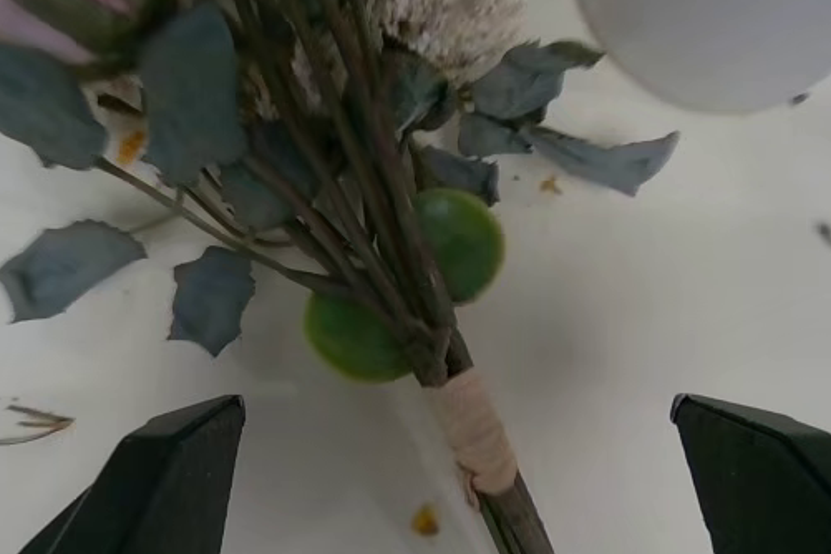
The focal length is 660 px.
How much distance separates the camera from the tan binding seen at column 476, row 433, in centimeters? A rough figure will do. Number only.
13
